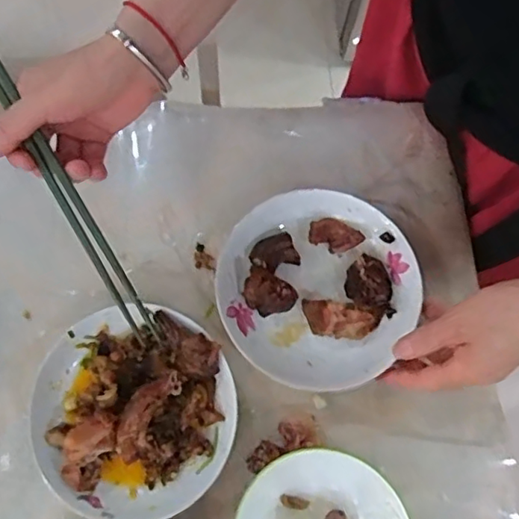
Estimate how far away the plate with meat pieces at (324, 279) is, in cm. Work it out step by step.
Edge pixels: (214, 289), (423, 289)
Real size: about 18.2 cm
Size in pixels = 423 - 214 = 209 px
Focal length: about 560 px
Distance = focal length * real size / size in pixels = 560 * 18.2 / 209 = 48.8 cm
